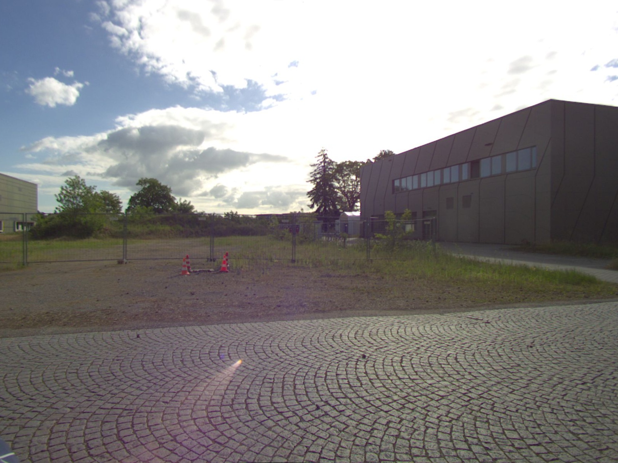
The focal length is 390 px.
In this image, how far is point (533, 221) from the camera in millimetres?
28861

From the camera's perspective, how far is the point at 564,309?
25.0ft

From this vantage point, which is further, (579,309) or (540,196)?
(540,196)

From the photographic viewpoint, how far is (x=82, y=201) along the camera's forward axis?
4650 centimetres

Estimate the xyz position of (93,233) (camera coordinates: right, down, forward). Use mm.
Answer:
(-27749, 232, 47697)

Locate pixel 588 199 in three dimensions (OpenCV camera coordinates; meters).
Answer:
(19.73, -2.22, 28.83)

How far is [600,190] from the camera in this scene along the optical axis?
29.3 metres

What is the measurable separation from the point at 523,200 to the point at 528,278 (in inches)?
800

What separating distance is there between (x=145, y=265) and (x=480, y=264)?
13232 millimetres

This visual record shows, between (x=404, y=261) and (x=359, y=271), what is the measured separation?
15.4ft

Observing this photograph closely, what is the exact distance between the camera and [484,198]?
110 ft

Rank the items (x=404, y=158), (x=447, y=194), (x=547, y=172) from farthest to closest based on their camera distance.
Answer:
(x=404, y=158) > (x=447, y=194) > (x=547, y=172)

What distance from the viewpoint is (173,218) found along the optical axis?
224 feet

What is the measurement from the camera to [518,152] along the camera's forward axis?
3233 cm

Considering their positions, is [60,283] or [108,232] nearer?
[60,283]

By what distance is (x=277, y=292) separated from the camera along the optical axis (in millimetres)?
9204

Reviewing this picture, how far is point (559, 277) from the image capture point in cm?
1036

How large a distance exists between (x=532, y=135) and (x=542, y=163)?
2249mm

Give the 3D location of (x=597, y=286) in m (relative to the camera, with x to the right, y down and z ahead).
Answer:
(7.79, 1.43, 11.06)

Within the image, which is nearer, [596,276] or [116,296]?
[116,296]

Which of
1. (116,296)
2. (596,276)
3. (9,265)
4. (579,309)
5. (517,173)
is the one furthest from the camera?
(517,173)

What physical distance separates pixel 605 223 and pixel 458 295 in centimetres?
2666

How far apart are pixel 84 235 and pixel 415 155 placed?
40744 mm
